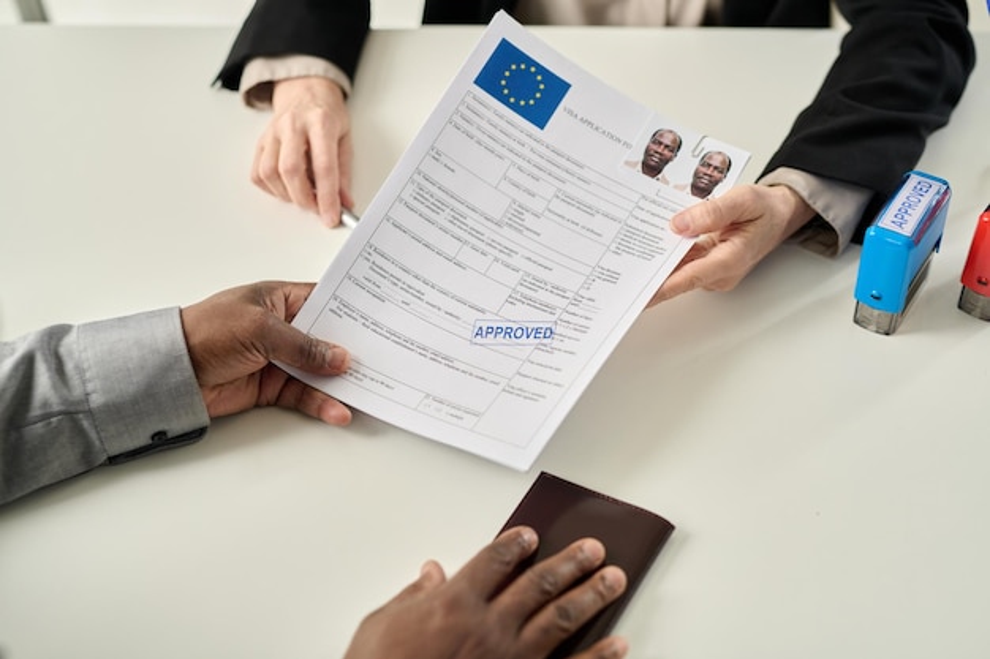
In camera coordinates, the white paper document has a depth of 1098 mm.
The spot at (604,536) lies at roughly 968 mm from the camera.
From the lens, the spot at (568,201) is about 1117 mm away.
In this image, the depth of the spot at (812,299) is roughly 1130 mm.
Measured point to point, the white paper document @ (508,250) and the spot at (812,299) are 225 mm apart.
In camera coordinates, the spot at (976,288) has a depth of 1091 mm.
Going straight from the spot at (976,288) to the spot at (568,201) covers 292 mm.
